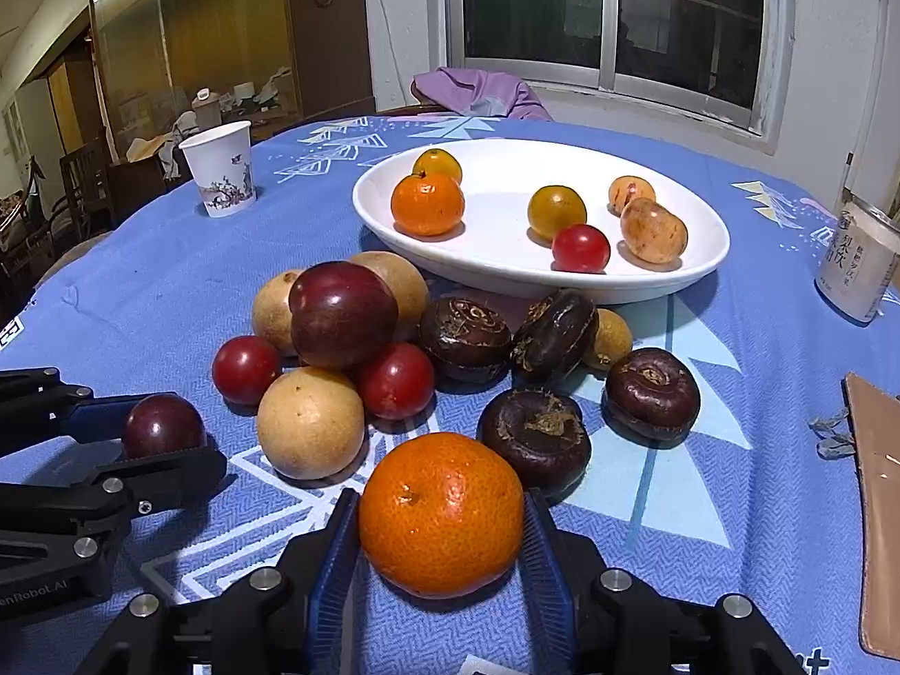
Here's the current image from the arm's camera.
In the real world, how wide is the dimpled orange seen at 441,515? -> Roughly 4.4 cm.
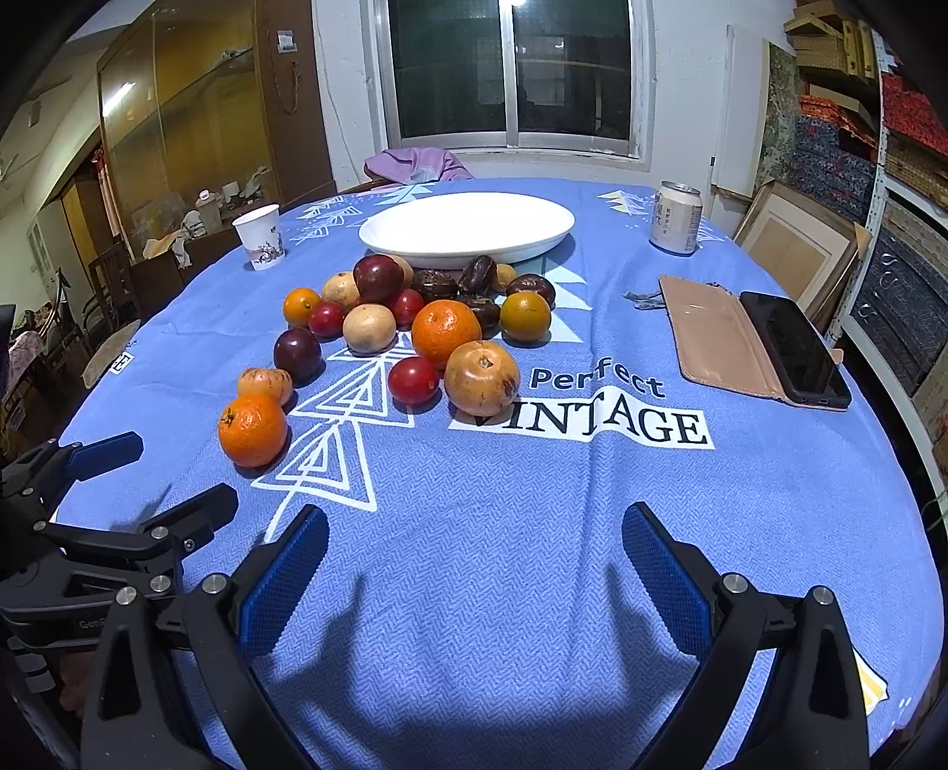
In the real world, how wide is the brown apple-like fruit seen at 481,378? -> Roughly 4.3 cm.
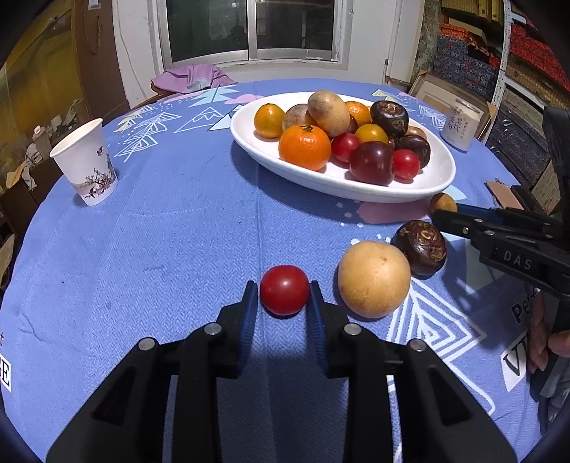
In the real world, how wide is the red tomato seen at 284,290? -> Roughly 2.6 cm.
